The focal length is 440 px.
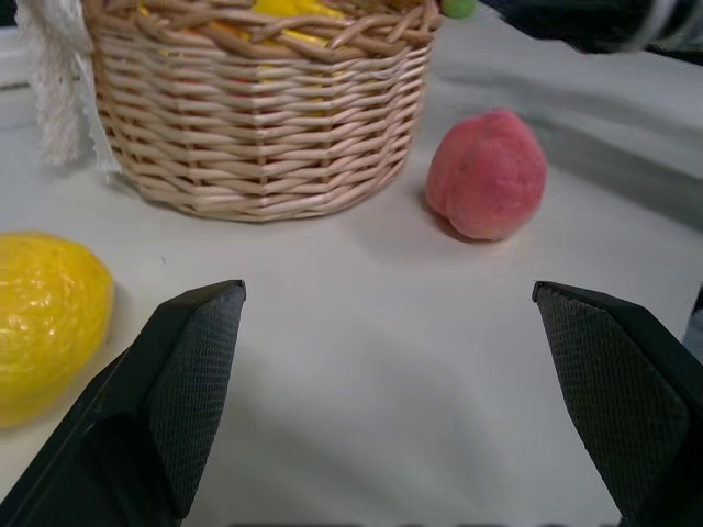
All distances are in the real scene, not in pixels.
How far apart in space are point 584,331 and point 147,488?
0.261ft

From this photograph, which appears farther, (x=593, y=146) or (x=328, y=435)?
(x=593, y=146)

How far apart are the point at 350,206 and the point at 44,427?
17.6cm

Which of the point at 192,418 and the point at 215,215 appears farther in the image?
the point at 215,215

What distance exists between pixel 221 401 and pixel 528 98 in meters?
0.435

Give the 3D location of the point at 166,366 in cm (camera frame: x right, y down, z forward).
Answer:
(-2.8, 1.5, 6.5)

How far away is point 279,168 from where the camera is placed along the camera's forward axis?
21.4cm

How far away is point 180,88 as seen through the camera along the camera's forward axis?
18.5 centimetres

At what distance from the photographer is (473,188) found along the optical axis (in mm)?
218

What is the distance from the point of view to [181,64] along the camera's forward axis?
180mm

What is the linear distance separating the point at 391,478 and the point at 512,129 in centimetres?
16.9

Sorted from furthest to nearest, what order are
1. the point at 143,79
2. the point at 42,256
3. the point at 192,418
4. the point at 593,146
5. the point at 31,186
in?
the point at 593,146
the point at 31,186
the point at 143,79
the point at 42,256
the point at 192,418

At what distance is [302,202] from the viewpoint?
0.765 feet

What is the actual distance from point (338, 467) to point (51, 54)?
0.721ft

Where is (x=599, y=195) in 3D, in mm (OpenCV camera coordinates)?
(168, -47, 292)

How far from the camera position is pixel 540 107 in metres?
0.408

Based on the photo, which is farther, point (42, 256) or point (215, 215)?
point (215, 215)

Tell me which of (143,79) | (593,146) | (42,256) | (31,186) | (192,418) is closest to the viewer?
(192,418)

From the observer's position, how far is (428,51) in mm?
228

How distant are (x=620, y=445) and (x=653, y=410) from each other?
0.037 ft

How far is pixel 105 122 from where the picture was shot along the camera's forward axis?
0.213 meters

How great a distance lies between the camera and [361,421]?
154mm

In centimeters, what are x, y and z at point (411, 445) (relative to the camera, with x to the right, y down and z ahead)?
(2.1, 6.2, 14.9)
